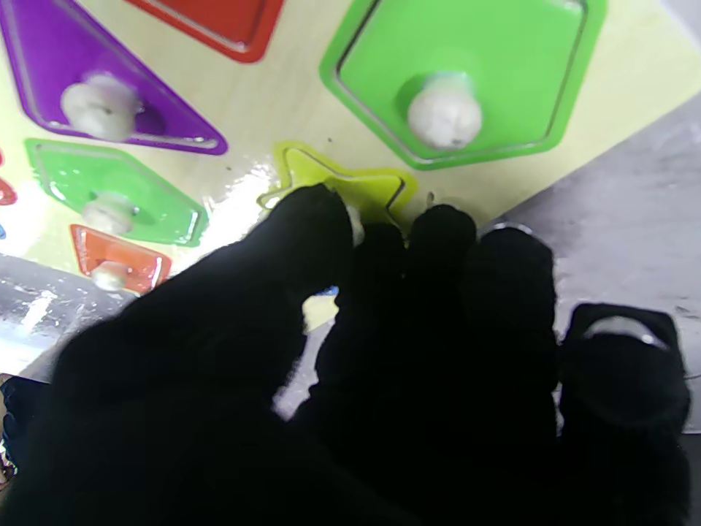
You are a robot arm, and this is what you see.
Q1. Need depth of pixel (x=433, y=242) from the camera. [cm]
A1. 10.5 centimeters

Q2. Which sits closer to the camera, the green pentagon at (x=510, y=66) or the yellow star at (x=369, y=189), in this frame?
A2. the green pentagon

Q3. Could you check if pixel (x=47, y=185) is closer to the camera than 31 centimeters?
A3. yes

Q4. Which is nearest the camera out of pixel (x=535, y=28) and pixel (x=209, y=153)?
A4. pixel (x=535, y=28)

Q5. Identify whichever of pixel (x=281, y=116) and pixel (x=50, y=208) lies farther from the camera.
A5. pixel (x=50, y=208)

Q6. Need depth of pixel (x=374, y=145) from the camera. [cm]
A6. 9.3 centimeters

